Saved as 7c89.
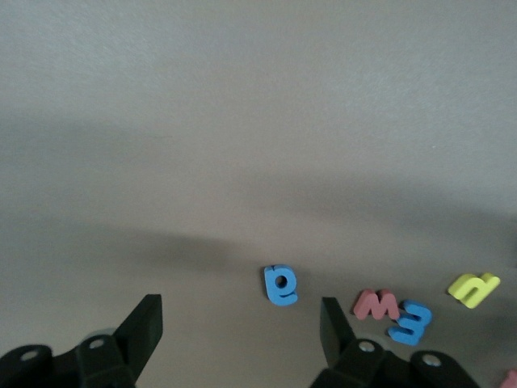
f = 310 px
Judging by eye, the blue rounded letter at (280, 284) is 25 cm from the camera.
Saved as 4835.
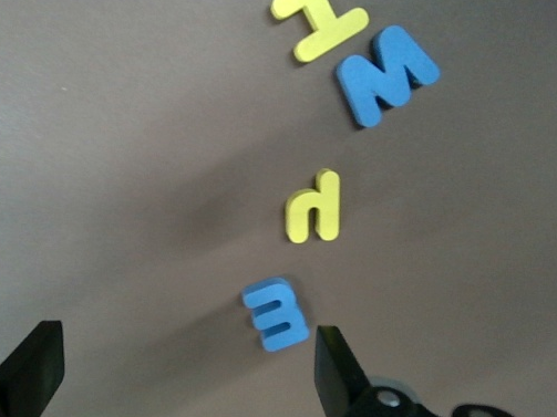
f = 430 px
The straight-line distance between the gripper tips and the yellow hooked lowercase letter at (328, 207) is 9 cm.
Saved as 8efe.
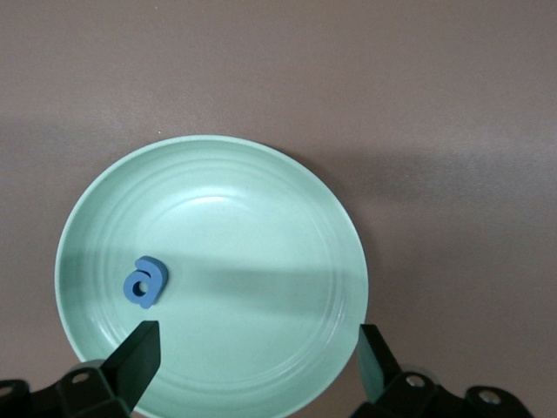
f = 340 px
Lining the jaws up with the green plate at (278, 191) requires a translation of 1 cm right and 7 cm up.
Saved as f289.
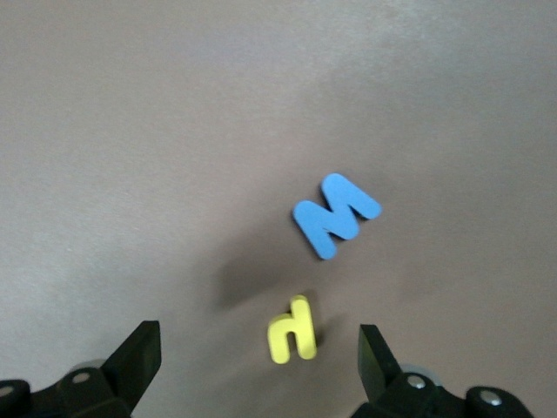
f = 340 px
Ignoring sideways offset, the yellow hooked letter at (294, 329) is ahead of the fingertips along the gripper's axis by 1 cm.
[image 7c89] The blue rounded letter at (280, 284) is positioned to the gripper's right.
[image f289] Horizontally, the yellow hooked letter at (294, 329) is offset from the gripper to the right.
